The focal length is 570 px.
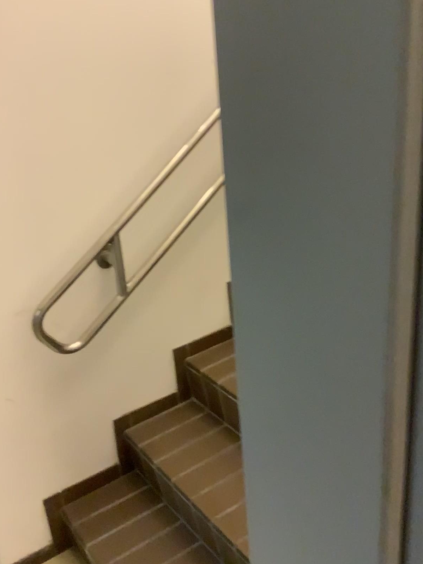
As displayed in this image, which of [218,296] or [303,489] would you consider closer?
[303,489]

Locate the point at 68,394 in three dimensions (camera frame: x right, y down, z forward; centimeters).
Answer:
(-47, 37, 187)

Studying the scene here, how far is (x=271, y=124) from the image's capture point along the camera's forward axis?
454 mm

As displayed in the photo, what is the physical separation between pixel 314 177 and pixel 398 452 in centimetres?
23

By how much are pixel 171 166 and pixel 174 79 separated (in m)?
0.28

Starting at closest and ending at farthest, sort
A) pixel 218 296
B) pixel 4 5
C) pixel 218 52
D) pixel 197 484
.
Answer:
pixel 218 52 < pixel 4 5 < pixel 197 484 < pixel 218 296

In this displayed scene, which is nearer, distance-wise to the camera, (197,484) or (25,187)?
(25,187)

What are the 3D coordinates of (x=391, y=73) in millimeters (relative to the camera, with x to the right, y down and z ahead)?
(114, -132, 354)

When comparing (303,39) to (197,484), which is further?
(197,484)

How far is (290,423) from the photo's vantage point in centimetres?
55

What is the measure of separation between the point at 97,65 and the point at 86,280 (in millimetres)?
650

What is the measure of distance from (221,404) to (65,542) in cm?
72

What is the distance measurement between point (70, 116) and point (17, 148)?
0.18 metres

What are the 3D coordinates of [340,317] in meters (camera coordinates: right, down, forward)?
(0.10, 0.03, 0.45)

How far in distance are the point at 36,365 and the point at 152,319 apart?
43 cm

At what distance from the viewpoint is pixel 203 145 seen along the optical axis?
1922mm

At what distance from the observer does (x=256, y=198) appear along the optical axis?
1.64ft

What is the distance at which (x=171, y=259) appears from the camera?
197 centimetres

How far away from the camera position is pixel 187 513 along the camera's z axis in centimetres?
172

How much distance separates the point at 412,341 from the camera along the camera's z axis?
1.39 ft

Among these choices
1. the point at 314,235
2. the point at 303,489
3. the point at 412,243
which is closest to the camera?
the point at 412,243

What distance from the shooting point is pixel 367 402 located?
46 cm

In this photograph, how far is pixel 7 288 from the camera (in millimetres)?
1648
